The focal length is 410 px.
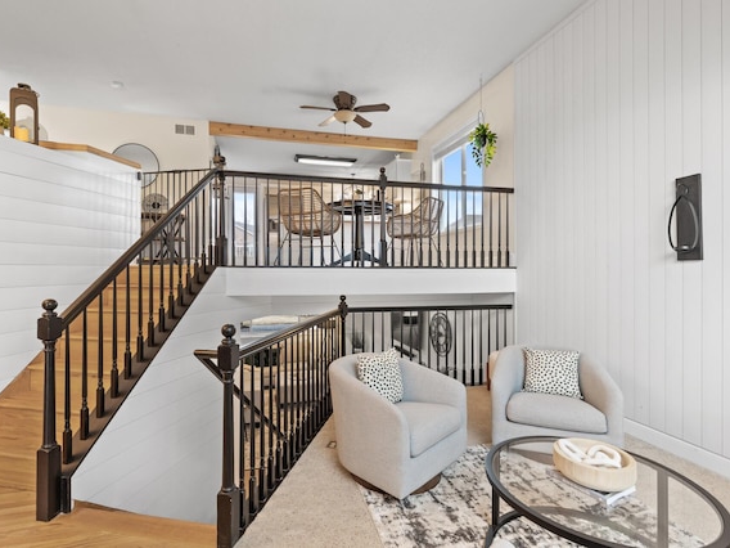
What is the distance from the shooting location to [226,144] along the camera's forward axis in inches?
316

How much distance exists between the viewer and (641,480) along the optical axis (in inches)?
70.6

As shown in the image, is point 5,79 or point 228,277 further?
point 5,79

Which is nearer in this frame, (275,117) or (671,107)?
(671,107)

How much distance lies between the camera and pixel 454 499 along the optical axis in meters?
2.38

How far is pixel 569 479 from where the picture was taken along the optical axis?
1.76 m

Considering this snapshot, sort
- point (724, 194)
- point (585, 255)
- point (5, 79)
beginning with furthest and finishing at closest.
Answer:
1. point (5, 79)
2. point (585, 255)
3. point (724, 194)

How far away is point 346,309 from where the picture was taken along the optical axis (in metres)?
4.07

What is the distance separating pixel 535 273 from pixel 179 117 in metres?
5.96

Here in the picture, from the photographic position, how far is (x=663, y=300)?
125 inches

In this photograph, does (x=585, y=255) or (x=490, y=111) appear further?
(x=490, y=111)

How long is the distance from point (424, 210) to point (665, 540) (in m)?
3.94

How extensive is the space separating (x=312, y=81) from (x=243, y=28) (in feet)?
4.40

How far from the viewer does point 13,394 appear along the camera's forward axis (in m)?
2.83

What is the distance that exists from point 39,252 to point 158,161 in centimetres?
405

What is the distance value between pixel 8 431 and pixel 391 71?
5.15 meters

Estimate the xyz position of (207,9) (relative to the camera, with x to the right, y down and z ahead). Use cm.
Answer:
(-152, -255, 392)

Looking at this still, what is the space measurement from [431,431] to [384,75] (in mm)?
4507

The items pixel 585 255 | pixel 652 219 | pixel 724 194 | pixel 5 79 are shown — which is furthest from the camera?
pixel 5 79

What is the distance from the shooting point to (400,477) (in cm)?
226

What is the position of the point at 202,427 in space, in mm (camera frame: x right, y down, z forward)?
(-1527, 1440, 3810)

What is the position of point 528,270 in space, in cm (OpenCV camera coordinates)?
(188, -4, 476)

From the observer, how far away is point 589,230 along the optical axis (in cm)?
388
